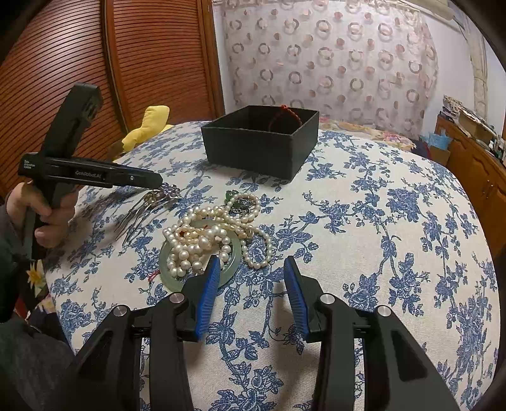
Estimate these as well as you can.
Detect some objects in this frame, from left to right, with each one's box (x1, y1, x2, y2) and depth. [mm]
1. silver hair comb: [114, 183, 181, 247]; 214 mm
2. yellow plush toy: [122, 106, 173, 152]; 606 mm
3. pearl necklace: [162, 193, 274, 277]; 149 mm
4. black box: [201, 106, 319, 180]; 200 mm

